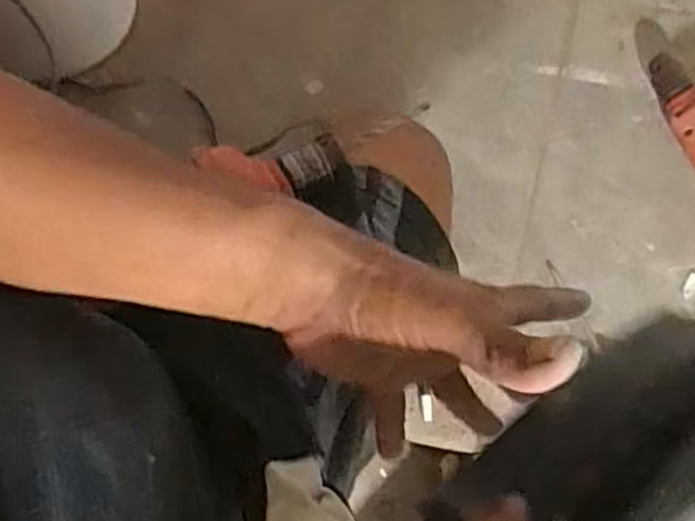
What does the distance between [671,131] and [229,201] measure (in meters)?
0.58

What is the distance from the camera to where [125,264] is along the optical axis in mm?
335

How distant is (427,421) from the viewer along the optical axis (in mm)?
686

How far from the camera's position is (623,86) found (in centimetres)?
78.5

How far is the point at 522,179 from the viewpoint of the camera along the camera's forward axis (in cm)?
75.7

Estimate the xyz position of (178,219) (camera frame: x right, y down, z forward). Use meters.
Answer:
(-0.070, -0.015, 0.327)

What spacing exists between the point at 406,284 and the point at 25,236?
0.16 meters

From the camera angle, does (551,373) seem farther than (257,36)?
No

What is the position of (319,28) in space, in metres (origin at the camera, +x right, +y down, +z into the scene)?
(-0.026, -0.243, 0.855)

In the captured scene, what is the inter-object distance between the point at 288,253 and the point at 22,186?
10.9cm

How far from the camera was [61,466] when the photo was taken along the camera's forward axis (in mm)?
305

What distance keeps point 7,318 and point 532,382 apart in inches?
8.95

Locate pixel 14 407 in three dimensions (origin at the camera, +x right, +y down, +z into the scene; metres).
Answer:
(-0.133, 0.061, 0.306)

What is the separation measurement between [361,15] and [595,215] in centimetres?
32.7

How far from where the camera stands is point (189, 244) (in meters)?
0.33

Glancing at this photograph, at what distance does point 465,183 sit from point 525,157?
72 mm

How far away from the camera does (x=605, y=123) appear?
76.8 centimetres

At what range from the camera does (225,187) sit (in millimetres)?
334

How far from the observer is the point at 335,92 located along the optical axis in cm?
80.5
